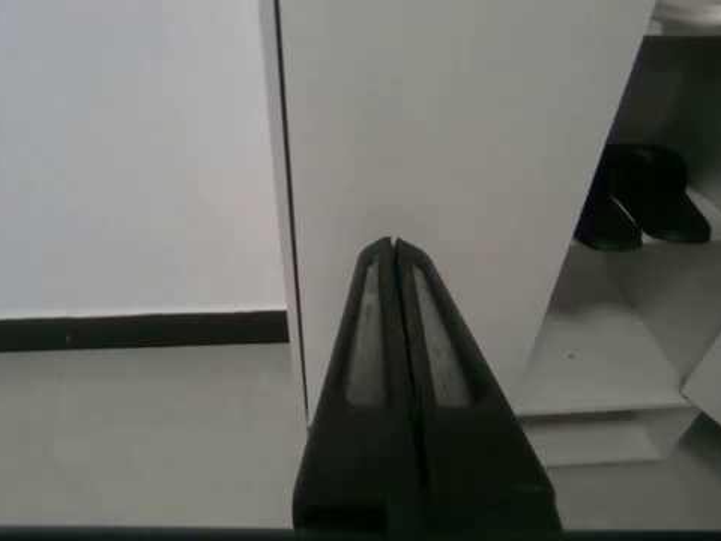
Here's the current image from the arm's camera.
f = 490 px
Query: Work out how far the surface at (697, 102) is from the camera's viewpoint. (Unit: cm)
Result: 64.7
Query: Judging from the image, how far is the surface at (541, 418) from the surface at (104, 188), in cm?
Result: 75.0
Query: Could you estimate how far the surface at (541, 418) is from the camera, in cm?
Result: 77.5
Query: What's the distance from my viewpoint to the surface at (461, 155), in cm?
Result: 39.0
Query: If I'm looking through this camera, how far away is the surface at (416, 229), in cm?
Result: 42.8
Query: Measure the surface at (87, 409) to the surface at (416, 229), straight line. (Unit: cm)
Result: 67.2
Query: What's the distance to the surface at (660, 505) from the camera position, in cm?
Result: 70.9
Query: What is the distance between the camera and the surface at (87, 409), in cm?
Result: 79.1
